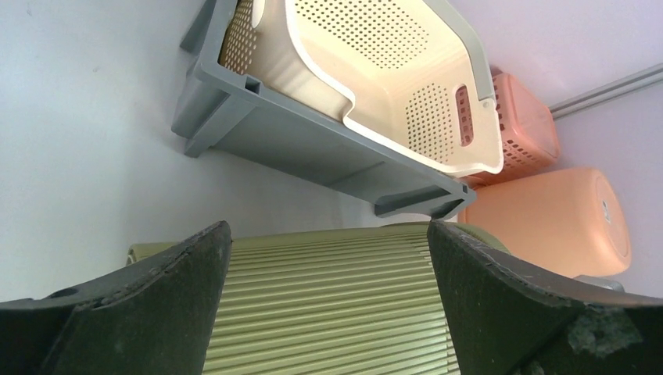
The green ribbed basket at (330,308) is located 9.1 centimetres from the end effector's fingertips.
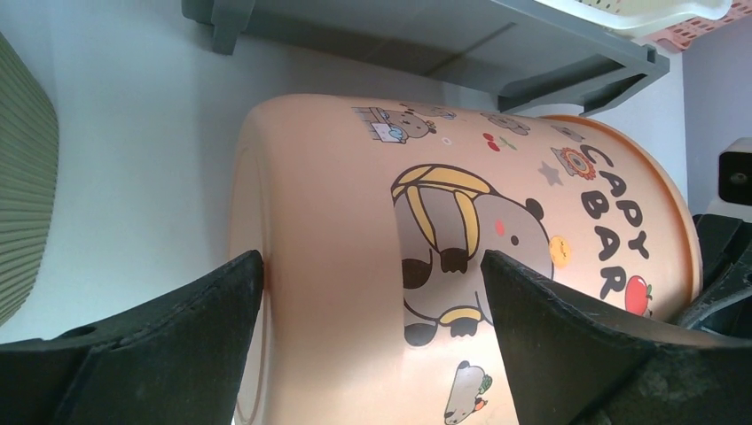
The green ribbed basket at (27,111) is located 22.4 centimetres from the end effector's fingertips.
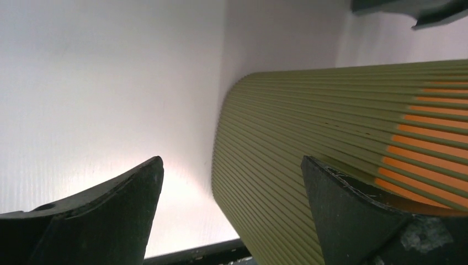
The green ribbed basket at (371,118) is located 8.8 centimetres from the end effector's fingertips.
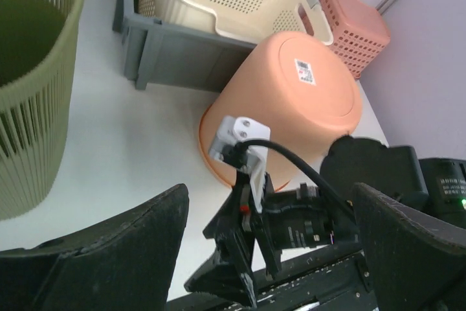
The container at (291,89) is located 26.2 centimetres from the end effector's fingertips.
